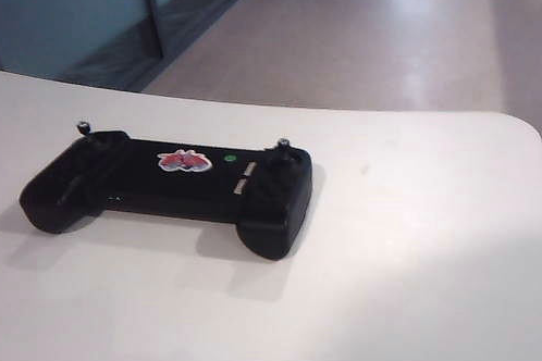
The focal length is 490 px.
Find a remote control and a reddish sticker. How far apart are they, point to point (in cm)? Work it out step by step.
Remote control: pixel (254, 190), depth ≈ 37.3 cm
Reddish sticker: pixel (186, 161), depth ≈ 42.4 cm
Difference across the image ≈ 7.1 cm
Depth difference = 42.4 − 37.3 = 5.1 cm
Distance = √(difference across the image² + depth difference²) = √(7.1² + 5.1²) = 8.7 cm
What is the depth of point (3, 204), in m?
0.433
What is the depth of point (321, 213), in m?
0.412
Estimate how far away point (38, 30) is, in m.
1.627
